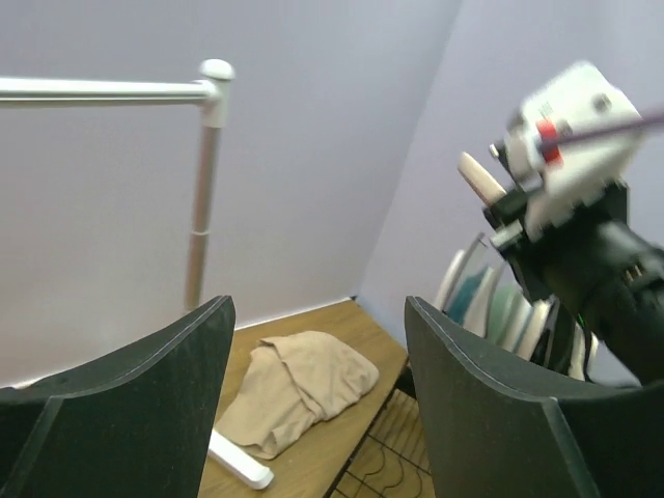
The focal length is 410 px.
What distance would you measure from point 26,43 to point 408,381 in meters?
0.808

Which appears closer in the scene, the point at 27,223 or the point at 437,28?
the point at 27,223

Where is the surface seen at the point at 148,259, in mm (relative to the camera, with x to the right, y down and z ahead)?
(-323, 10, 702)

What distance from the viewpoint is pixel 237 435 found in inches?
27.00

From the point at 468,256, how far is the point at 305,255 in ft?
1.566

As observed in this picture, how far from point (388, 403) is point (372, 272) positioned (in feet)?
1.291

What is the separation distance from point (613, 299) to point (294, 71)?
0.615 m

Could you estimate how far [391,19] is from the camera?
751 millimetres

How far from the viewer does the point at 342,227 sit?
0.980 metres

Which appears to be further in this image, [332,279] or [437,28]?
[332,279]

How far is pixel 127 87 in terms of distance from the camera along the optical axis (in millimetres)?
317

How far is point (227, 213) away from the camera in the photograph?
75.3cm

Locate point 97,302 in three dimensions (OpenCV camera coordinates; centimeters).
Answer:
(-40.4, 8.2, 68.4)

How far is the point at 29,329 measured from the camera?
2.087 ft

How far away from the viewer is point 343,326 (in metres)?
1.034

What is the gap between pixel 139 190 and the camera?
629mm

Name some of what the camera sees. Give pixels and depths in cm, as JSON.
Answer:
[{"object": "beige cloth", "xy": [301, 389], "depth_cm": 77.9}, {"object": "racked plates", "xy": [498, 311], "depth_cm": 54.3}]

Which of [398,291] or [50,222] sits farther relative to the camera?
[398,291]
